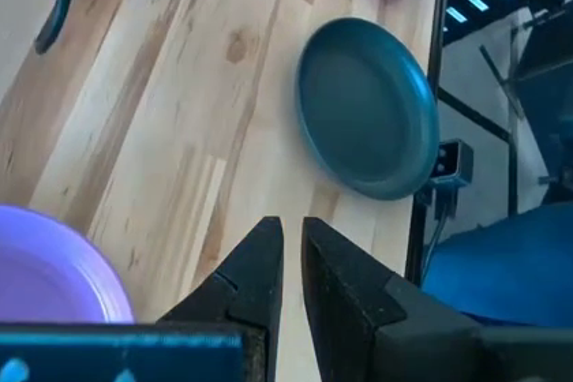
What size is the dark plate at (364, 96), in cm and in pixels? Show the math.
Physical size ≈ 19.8 cm
Opposite edges: (332, 22), (400, 198)
Apparent size = √((400 - 332)² + (198 - 22)²) = 189 px
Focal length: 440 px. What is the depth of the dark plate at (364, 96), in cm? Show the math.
Distance = focal length · physical size / apparent size = 440 · 19.8 / 189 = 46.1 cm
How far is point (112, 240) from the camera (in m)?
0.328
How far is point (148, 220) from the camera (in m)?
0.344
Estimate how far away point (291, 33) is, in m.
0.461
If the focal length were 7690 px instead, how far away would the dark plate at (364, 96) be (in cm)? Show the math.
Distance = focal length · physical size / apparent size = 7690 · 19.8 / 189 = 805.6 cm
